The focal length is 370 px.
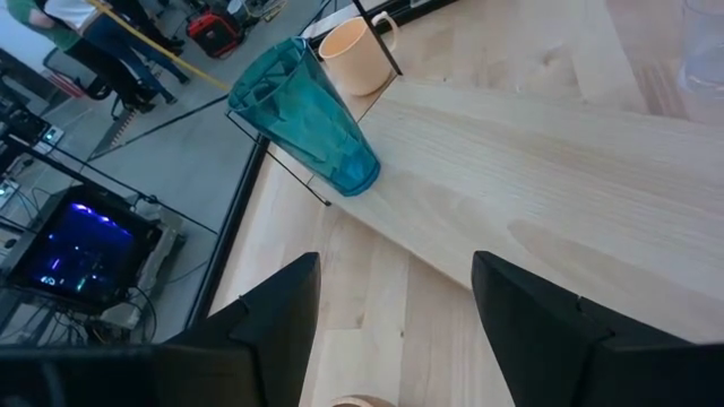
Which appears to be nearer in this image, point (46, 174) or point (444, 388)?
point (444, 388)

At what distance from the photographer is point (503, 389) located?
275mm

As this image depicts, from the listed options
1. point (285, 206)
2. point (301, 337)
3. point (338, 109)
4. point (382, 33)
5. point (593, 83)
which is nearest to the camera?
point (301, 337)

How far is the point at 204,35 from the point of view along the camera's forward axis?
3721 millimetres

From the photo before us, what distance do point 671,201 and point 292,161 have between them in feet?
1.59

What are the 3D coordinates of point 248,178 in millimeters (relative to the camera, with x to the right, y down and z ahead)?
(-198, -49, 620)

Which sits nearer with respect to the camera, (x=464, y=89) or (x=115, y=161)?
(x=464, y=89)

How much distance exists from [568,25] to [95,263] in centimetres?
228.9

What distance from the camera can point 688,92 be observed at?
0.32 metres

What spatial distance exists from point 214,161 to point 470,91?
99.62 inches

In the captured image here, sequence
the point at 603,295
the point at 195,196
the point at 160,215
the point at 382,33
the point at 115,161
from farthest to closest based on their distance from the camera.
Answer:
the point at 115,161 > the point at 195,196 > the point at 160,215 > the point at 382,33 > the point at 603,295

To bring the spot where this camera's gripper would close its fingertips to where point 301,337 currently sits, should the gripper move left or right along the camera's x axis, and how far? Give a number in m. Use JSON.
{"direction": "left", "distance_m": 0.025}

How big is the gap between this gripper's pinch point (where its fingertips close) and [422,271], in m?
0.26

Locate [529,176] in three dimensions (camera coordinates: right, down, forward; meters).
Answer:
(0.140, -0.026, 0.311)

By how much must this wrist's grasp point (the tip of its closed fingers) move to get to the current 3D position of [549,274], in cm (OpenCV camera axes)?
(12.1, 2.9, 15.0)

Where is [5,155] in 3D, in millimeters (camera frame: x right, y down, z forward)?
(-2182, -314, 2202)

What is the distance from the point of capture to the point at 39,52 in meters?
3.92

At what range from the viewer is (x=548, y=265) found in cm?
26.3

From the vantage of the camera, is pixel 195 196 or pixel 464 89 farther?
pixel 195 196

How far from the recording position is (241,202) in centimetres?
59.4

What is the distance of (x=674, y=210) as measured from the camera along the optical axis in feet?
0.79

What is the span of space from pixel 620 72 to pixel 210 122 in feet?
10.32

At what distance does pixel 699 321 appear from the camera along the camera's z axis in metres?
0.20

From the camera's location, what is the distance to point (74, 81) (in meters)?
4.21

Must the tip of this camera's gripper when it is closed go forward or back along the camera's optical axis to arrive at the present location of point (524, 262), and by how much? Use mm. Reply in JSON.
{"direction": "forward", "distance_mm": 163}

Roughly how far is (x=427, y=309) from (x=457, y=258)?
0.221 feet

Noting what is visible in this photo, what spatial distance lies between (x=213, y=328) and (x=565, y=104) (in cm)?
36.0
